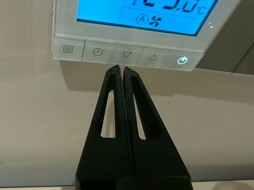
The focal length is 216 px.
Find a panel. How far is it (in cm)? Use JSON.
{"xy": [65, 7], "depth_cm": 10.0}
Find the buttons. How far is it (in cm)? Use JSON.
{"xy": [127, 54], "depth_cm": 12.3}
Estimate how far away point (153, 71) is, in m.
0.158
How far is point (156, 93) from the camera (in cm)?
17.6
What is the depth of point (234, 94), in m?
0.187
